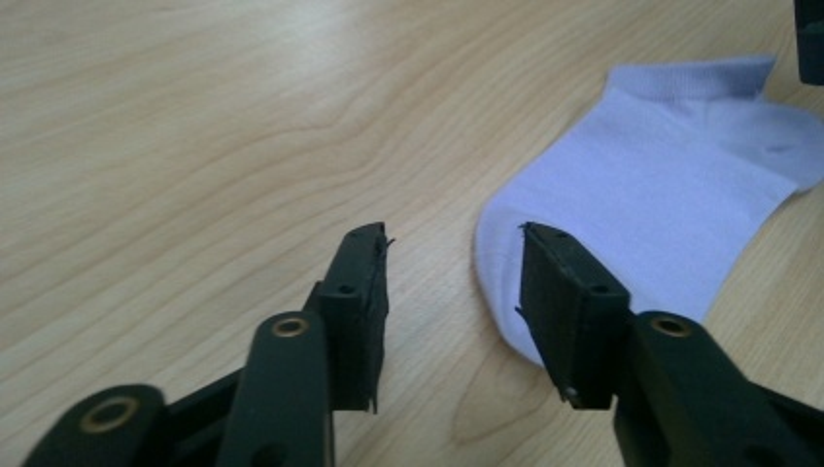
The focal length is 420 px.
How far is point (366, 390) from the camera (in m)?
0.075
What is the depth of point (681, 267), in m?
0.156
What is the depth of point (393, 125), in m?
0.179
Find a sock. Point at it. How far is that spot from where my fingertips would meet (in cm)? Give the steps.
Where the fingertips would meet: pixel (448, 261), depth ≈ 11.4 cm
Sock: pixel (665, 179), depth ≈ 17.6 cm
Ahead = object depth - fingertip depth = 17.6 - 11.4 = 6.2 cm
Right of the fingertips ≈ 9.7 cm
Down from the fingertips ≈ -3.0 cm
Total distance = √(ahead² + right² + down²) = √(6.2² + 9.7² + (-3.0)²) = 11.9 cm
